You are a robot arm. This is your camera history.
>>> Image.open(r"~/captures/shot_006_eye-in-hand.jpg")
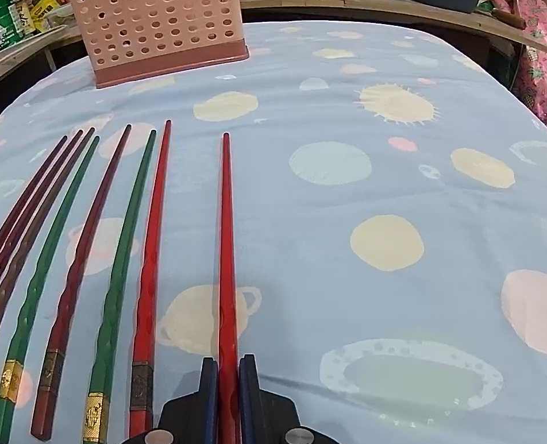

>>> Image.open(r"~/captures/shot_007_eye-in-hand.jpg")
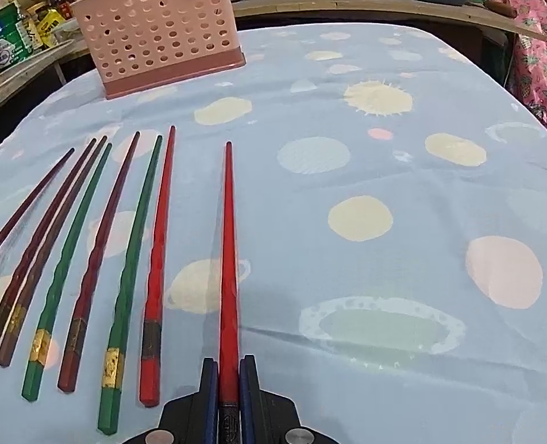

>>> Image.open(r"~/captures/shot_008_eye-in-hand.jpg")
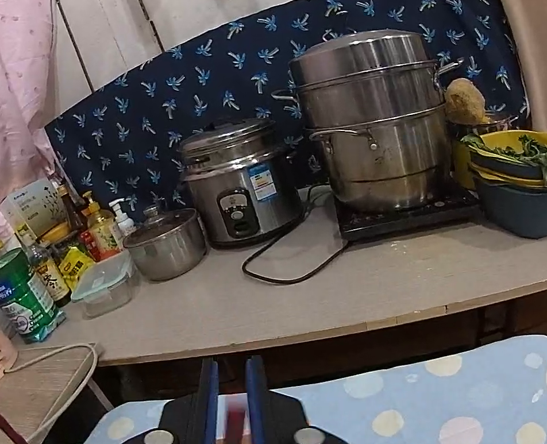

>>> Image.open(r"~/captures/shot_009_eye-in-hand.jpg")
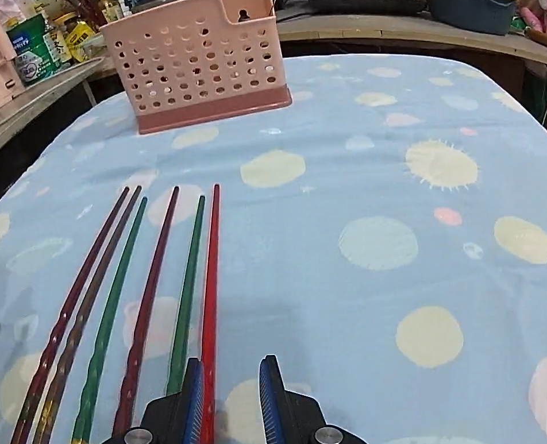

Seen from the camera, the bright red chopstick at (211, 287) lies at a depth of 0.204 meters.
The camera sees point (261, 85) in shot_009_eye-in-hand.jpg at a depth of 0.380 meters.
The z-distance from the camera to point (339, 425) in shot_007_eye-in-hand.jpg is 0.115 meters.
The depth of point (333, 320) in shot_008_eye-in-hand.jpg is 0.480 meters.
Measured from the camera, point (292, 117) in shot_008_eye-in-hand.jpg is 0.950 meters away.
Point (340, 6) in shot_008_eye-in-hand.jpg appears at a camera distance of 0.812 meters.
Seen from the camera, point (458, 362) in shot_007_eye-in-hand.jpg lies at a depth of 0.126 meters.
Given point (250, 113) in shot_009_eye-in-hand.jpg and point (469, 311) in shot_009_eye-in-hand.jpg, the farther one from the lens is point (250, 113) in shot_009_eye-in-hand.jpg.
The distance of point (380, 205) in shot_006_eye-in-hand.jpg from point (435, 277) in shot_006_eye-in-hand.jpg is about 0.051 meters.
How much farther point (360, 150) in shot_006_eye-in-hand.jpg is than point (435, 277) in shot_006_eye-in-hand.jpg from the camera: 0.074 meters.
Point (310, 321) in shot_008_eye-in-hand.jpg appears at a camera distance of 0.492 meters.
